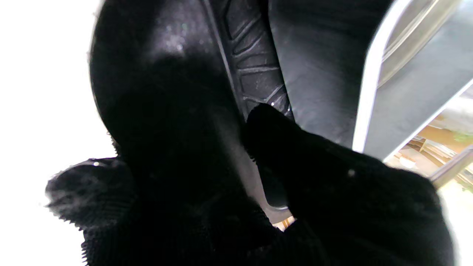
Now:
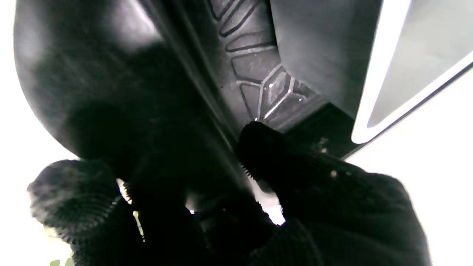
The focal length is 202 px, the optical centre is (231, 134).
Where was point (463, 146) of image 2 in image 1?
out of view
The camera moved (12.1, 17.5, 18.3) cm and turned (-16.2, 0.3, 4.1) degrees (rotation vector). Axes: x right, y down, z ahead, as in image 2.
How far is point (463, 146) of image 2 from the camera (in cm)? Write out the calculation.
Same point in image 1: out of view, so can't triangulate
Depth ~ 44.0 cm
